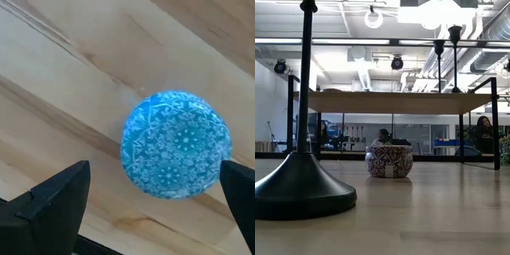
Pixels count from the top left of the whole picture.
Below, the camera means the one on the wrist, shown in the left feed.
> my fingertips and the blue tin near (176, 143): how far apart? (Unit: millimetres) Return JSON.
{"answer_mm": 24}
